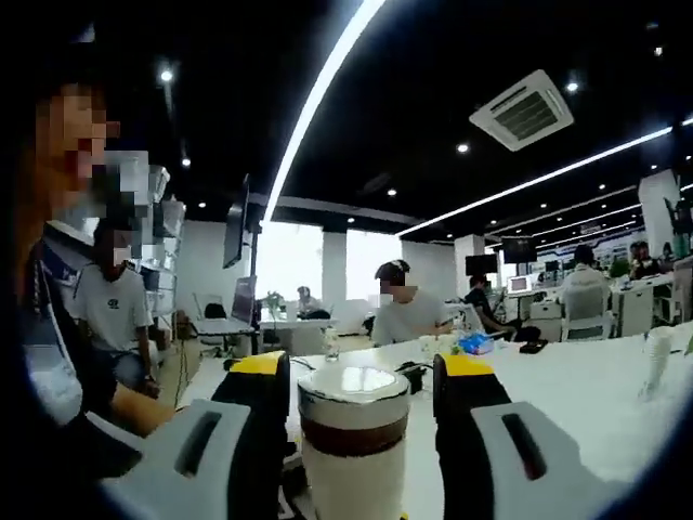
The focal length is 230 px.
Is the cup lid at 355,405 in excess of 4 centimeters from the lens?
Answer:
Yes
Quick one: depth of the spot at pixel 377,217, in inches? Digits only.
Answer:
189.2
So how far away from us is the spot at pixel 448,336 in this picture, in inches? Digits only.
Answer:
33.0
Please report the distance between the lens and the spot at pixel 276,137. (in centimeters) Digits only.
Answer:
248.2
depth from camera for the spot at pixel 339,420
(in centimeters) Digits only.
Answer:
8.2
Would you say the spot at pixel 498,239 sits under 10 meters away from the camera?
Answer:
Yes
